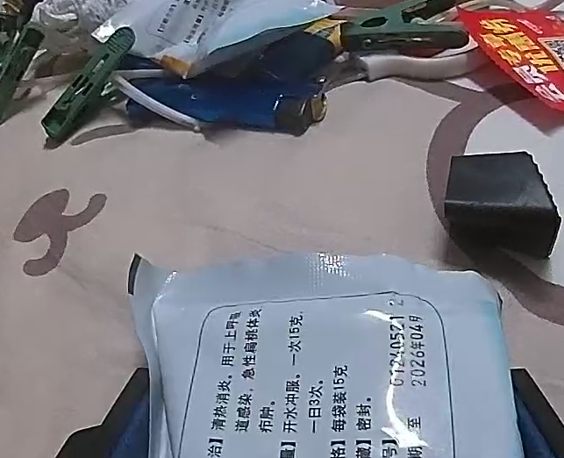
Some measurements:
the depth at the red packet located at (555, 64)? Around 7 in.
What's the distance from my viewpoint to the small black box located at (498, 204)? Around 5 in.
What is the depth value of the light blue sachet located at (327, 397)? Around 4 in.
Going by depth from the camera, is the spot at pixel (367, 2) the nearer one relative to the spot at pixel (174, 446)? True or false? False.
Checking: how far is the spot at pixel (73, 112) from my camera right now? Around 8 in.
